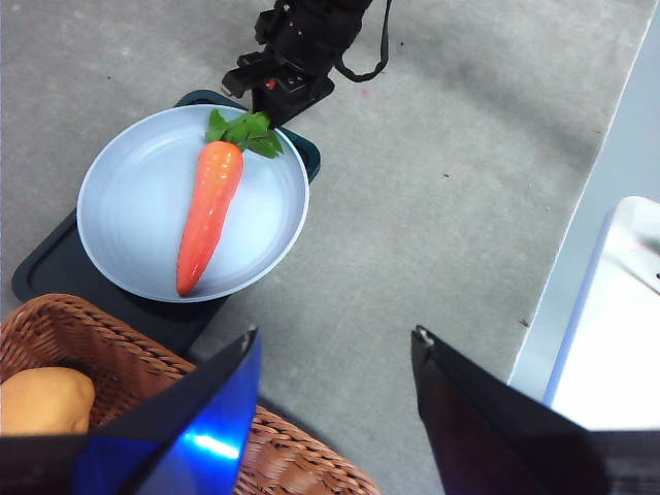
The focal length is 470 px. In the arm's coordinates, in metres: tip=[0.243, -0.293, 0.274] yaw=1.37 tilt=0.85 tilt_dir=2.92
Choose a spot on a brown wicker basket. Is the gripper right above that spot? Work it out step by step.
Brown wicker basket: pixel (56, 329)
Going straight down, the gripper lands at: (331, 443)
Offset right in the image ≈ -0.204 m
Offset up in the image ≈ 0.074 m
Image right, in the arm's axes = (cos(yaw), sin(yaw)) = (cos(1.37), sin(1.37)) = (0.199, 0.980)
Image up, in the arm's axes = (-sin(yaw), cos(yaw)) = (-0.980, 0.199)
Move = offset right × image right + offset up × image up = -0.204 × (0.199, 0.980) + 0.074 × (-0.980, 0.199) = (-0.113, -0.185) m
New position = tip + move = (0.243, -0.293) + (-0.113, -0.185) = (0.130, -0.478) m
Length of the move = √((-0.113)² + (-0.185)²) = 0.217 m
Lined up (within 0.02 m)? 0.217 ≥ 0.02, so no
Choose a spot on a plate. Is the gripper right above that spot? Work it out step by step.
Plate: pixel (136, 190)
Going straight down, the gripper lands at: (331, 443)
Offset right in the image ≈ -0.184 m
Offset up in the image ≈ 0.222 m
Image right, in the arm's axes = (cos(yaw), sin(yaw)) = (cos(1.37), sin(1.37)) = (0.199, 0.980)
Image up, in the arm's axes = (-sin(yaw), cos(yaw)) = (-0.980, 0.199)
Move = offset right × image right + offset up × image up = -0.184 × (0.199, 0.980) + 0.222 × (-0.980, 0.199) = (-0.254, -0.136) m
New position = tip + move = (0.243, -0.293) + (-0.254, -0.136) = (-0.011, -0.429) m
Length of the move = √((-0.254)² + (-0.136)²) = 0.288 m
Lined up (within 0.02 m)? 0.288 ≥ 0.02, so no
